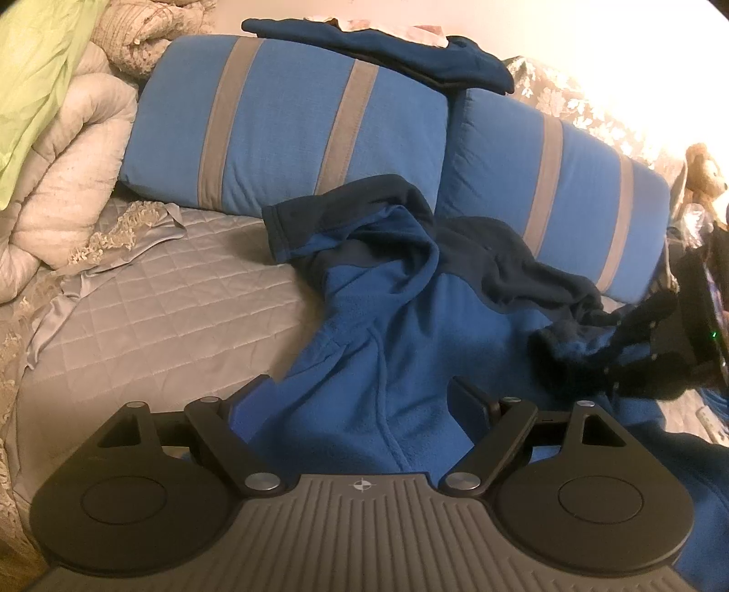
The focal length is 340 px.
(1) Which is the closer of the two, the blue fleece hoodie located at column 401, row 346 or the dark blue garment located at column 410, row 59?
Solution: Of the blue fleece hoodie located at column 401, row 346 and the dark blue garment located at column 410, row 59, nearest the camera position is the blue fleece hoodie.
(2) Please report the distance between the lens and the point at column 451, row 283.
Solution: The estimated depth of the point at column 451, row 283 from the camera is 40.6 centimeters.
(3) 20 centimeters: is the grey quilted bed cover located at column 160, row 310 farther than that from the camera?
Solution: Yes
